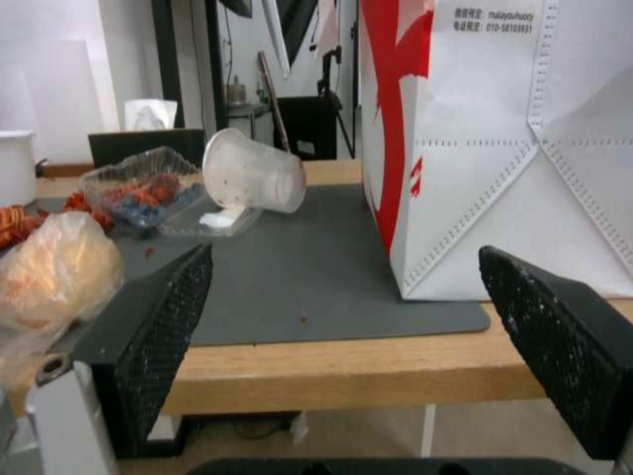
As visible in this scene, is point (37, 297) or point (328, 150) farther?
point (328, 150)

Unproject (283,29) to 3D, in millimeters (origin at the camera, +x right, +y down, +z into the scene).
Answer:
(-131, -610, 1249)

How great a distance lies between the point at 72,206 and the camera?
0.447m

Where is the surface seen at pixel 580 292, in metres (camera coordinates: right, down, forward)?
(0.072, 0.011, 0.086)

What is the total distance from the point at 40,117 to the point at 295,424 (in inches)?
40.11

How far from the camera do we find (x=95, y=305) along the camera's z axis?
0.865 ft

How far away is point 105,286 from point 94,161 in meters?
0.579

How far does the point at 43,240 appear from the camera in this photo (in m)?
0.260

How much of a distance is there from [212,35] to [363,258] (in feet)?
4.023

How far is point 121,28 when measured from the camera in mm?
823

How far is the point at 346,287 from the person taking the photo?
28.8 centimetres

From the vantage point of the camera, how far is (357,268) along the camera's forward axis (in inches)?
12.52

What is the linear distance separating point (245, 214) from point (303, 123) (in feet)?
7.655

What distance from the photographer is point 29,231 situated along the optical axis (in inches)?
15.31

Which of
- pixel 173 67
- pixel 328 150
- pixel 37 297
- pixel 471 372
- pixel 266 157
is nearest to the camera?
pixel 471 372

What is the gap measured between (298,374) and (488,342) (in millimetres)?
131

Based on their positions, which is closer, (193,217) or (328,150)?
(193,217)

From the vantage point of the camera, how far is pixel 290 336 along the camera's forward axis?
23.4cm

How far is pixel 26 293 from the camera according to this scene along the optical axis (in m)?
0.241

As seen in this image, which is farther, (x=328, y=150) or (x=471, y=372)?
(x=328, y=150)

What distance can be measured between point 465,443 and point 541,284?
1.234 m

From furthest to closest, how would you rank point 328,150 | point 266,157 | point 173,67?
point 328,150
point 173,67
point 266,157

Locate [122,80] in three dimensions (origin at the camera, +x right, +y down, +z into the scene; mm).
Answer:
(-511, -307, 834)
